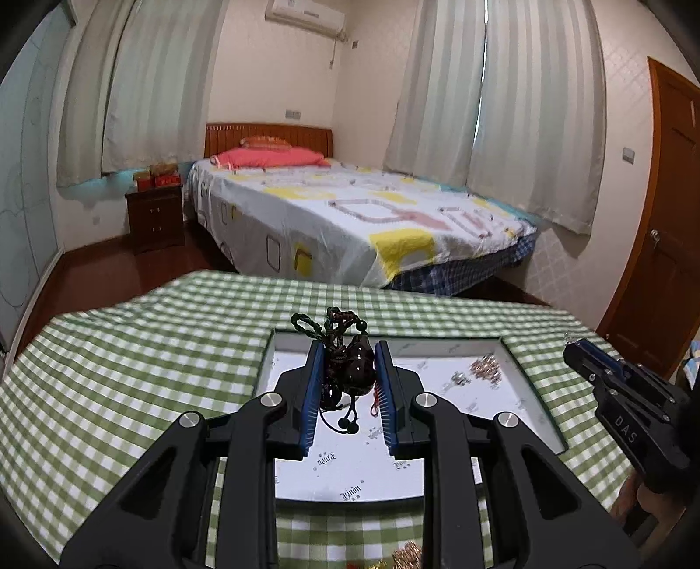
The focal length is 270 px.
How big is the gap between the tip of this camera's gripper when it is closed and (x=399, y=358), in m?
0.235

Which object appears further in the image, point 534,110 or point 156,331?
point 534,110

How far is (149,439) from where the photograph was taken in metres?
0.179

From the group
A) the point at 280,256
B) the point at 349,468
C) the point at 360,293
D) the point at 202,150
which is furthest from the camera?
the point at 202,150

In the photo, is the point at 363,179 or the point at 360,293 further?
the point at 363,179

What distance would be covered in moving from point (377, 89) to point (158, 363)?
2.659m

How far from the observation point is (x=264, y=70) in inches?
72.90

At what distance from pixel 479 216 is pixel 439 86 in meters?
1.168

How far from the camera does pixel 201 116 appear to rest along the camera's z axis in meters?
1.636

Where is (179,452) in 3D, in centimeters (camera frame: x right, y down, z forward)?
(-4.2, 4.2, 4.7)

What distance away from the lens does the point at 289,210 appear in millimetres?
749

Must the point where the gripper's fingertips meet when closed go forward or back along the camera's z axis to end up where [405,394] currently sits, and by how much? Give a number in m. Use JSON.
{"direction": "back", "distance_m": 0.051}

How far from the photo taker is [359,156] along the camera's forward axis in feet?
7.967

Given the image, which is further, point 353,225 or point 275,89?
point 275,89

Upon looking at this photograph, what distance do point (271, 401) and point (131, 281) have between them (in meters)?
1.763

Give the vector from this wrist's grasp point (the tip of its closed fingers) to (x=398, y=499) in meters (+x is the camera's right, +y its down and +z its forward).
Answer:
(0.037, 0.126, 0.020)

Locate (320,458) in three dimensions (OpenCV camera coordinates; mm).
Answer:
(-27, 162, 211)

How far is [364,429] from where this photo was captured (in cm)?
24.5

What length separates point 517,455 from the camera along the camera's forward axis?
46 mm

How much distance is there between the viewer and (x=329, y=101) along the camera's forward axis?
2.449 m

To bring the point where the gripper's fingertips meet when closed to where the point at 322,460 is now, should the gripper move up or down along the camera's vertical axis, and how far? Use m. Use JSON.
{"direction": "down", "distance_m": 0.129}

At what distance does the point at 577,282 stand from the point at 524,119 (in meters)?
1.067

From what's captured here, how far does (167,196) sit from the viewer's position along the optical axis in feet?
5.072

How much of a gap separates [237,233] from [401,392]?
1.156 metres

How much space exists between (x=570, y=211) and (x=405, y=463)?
166.4 centimetres

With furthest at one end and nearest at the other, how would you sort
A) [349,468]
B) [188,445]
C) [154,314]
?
[154,314]
[349,468]
[188,445]

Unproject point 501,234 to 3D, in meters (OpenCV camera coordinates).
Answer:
(0.707, -0.223, 1.103)
